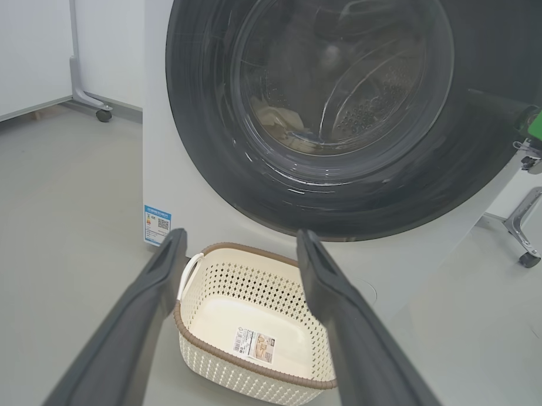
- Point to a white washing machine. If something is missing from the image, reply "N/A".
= (193, 191)
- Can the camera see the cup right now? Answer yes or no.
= No.
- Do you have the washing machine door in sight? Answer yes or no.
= Yes.
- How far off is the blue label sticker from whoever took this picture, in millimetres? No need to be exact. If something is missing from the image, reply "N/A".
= 619
